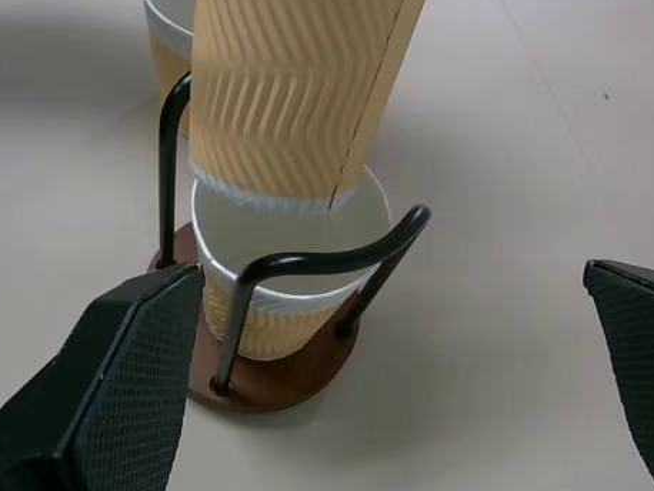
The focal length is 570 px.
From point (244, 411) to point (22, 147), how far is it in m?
0.175

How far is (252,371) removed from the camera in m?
0.258

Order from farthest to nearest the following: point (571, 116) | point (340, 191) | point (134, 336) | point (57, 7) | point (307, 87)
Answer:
1. point (571, 116)
2. point (57, 7)
3. point (340, 191)
4. point (307, 87)
5. point (134, 336)

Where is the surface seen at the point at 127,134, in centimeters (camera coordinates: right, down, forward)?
(-10.8, -6.0, 30.6)

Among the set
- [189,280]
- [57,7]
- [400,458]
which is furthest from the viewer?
[57,7]

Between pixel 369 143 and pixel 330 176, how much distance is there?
0.052 feet

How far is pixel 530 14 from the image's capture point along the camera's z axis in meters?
0.462

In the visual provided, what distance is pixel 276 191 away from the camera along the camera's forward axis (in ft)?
0.536

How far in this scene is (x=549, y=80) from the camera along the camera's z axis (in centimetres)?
42.9

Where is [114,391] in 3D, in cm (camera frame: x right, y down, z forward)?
(-2.5, 1.7, 6.6)

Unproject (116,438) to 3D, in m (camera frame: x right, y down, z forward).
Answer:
(-0.024, 0.022, 0.066)

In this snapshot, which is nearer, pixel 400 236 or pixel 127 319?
pixel 127 319

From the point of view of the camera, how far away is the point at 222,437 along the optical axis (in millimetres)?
250

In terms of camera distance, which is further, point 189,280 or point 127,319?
point 189,280

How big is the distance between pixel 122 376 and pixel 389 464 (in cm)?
22.1

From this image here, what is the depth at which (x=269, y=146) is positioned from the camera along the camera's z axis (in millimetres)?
153

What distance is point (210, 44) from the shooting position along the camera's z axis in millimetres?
143

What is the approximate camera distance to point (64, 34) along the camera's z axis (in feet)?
1.067

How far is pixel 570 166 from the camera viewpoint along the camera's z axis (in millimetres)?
391

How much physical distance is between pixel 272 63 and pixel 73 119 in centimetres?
20.6

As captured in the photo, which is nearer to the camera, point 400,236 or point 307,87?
point 307,87

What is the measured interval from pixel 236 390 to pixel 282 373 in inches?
0.88

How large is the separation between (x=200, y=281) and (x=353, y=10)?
0.075m
